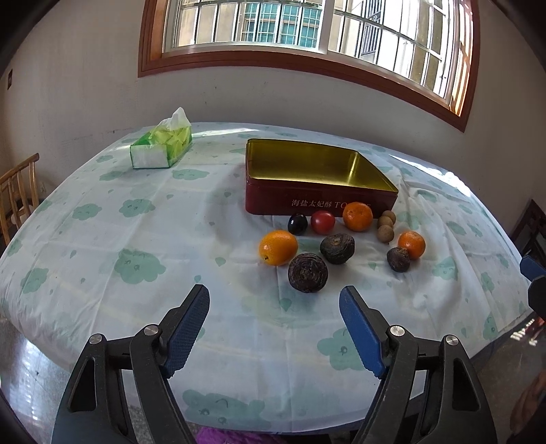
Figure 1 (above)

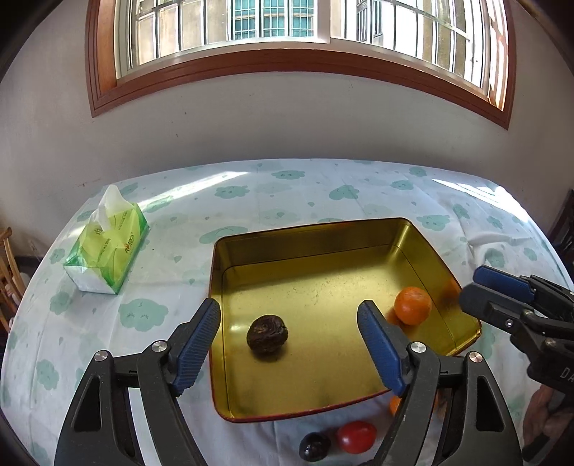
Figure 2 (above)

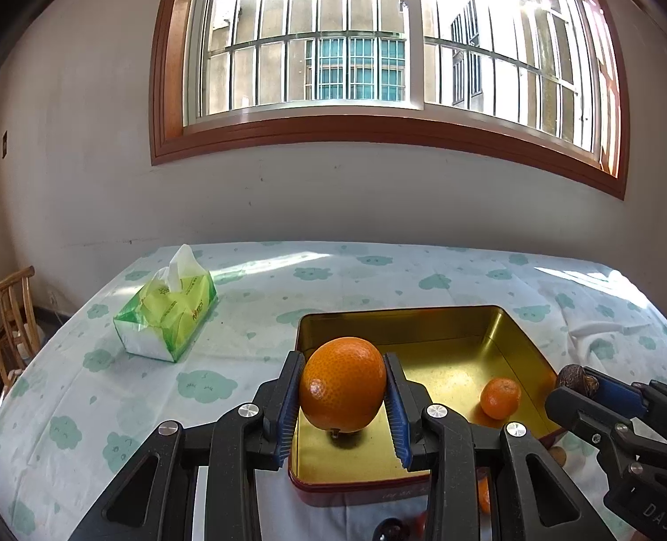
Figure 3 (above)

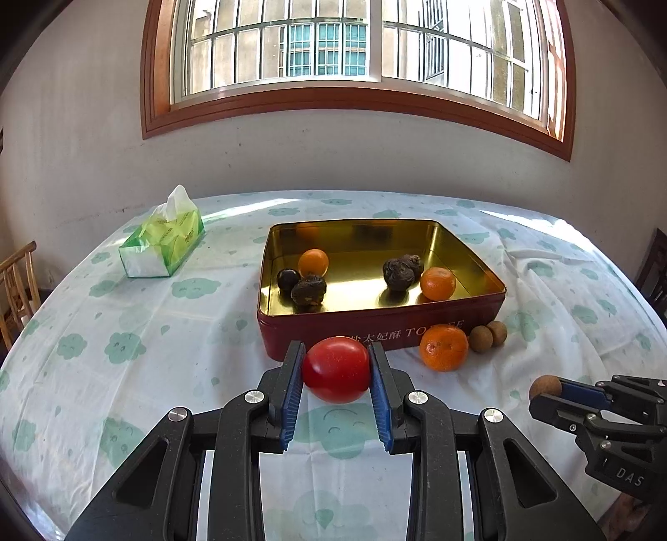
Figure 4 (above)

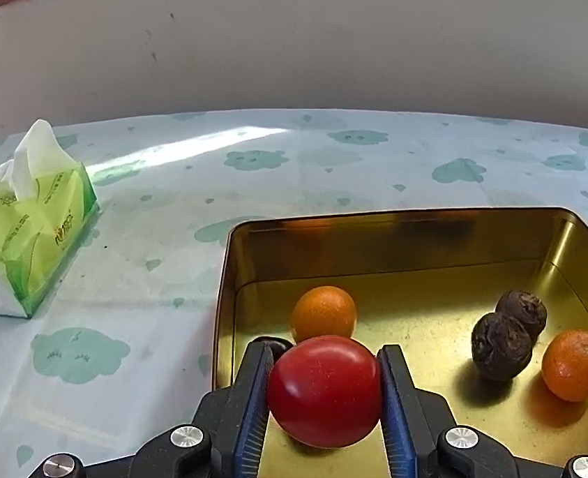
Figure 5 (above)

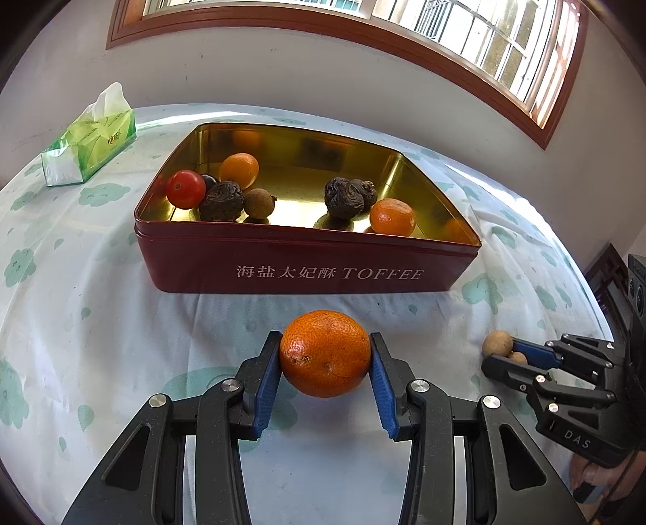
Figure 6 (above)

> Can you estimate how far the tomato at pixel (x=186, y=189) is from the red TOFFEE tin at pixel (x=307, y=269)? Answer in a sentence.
A string stretched from the red TOFFEE tin at pixel (x=307, y=269) to the tomato at pixel (x=186, y=189) would measure 10.3cm.
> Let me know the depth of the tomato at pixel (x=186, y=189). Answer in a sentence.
The depth of the tomato at pixel (x=186, y=189) is 14.6cm.
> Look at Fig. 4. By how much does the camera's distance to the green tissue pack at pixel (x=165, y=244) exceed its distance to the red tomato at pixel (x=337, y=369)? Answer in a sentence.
Taking the red tomato at pixel (x=337, y=369) as the reference, the green tissue pack at pixel (x=165, y=244) is farther away by 18.9cm.
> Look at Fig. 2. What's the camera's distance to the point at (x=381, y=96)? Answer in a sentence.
In camera coordinates, the point at (x=381, y=96) has a depth of 47.5cm.
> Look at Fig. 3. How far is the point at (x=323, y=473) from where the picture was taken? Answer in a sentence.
The camera is separated from the point at (x=323, y=473) by 16.4cm.
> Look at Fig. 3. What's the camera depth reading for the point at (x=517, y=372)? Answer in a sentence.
Relative to the camera, the point at (x=517, y=372) sits at a depth of 23.5cm.
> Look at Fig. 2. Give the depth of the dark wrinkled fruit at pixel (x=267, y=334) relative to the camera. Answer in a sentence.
The dark wrinkled fruit at pixel (x=267, y=334) is at a depth of 16.9cm.
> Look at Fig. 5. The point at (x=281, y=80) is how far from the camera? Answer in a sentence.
The point at (x=281, y=80) sits 63.1cm from the camera.
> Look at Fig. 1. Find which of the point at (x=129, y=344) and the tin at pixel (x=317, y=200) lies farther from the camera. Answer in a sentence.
Ranking the point at (x=129, y=344) and the tin at pixel (x=317, y=200) by depth, the farther comes out as the tin at pixel (x=317, y=200).
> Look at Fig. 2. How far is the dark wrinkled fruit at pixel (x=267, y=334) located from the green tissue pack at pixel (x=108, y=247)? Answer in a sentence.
The green tissue pack at pixel (x=108, y=247) lies at a distance from the dark wrinkled fruit at pixel (x=267, y=334) of about 22.6cm.
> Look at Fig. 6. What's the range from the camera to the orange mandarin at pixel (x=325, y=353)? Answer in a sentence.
The range from the camera to the orange mandarin at pixel (x=325, y=353) is 9.7cm.
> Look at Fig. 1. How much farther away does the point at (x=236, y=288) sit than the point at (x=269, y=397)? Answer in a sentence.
The extra depth of the point at (x=236, y=288) over the point at (x=269, y=397) is 7.0cm.
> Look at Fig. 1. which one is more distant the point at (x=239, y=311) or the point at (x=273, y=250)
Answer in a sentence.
Of the point at (x=239, y=311) and the point at (x=273, y=250), the one with the larger depth is the point at (x=273, y=250).
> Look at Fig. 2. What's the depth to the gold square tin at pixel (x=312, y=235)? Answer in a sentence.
Along the camera's viewing axis, the gold square tin at pixel (x=312, y=235) is 24.6cm out.
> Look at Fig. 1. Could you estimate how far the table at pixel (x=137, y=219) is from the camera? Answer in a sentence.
The table at pixel (x=137, y=219) has a depth from the camera of 24.2cm.
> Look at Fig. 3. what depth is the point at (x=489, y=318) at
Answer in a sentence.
The point at (x=489, y=318) is at a depth of 28.3cm.
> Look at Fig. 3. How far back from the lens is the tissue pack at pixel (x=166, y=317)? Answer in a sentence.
The range from the camera to the tissue pack at pixel (x=166, y=317) is 26.4cm.
